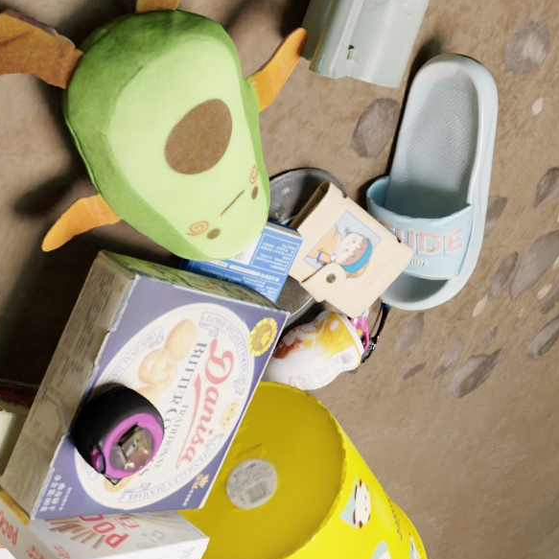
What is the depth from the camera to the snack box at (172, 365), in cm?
64.3
